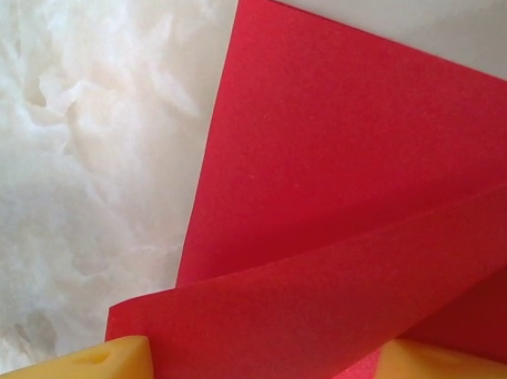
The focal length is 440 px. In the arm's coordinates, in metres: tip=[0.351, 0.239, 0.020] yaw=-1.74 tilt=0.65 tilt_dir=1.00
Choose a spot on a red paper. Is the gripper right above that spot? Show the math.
Red paper: at (381, 178)
Going straight down, the gripper lands at: (271, 355)
Error right in the image ≈ 0.019 m
Error up in the image ≈ 0.039 m
Image right, in the arm's axes = (cos(yaw), sin(yaw)) = (cos(-1.74), sin(-1.74)) = (-0.168, -0.986)
Image up, in the arm's axes = (-sin(yaw), cos(yaw)) = (0.986, -0.168)
Move = error right * image right + error up * image up = 0.019 * (-0.168, -0.986) + 0.039 * (0.986, -0.168) = (0.035, -0.025) m
Goal = tip + move = (0.351, 0.239) + (0.035, -0.025) = (0.386, 0.214) m
Length of the move = sqrt(0.035^2 + (-0.025)^2) = 0.043 m
Lined up (within 0.02 m)? 0.043 >= 0.02, so no
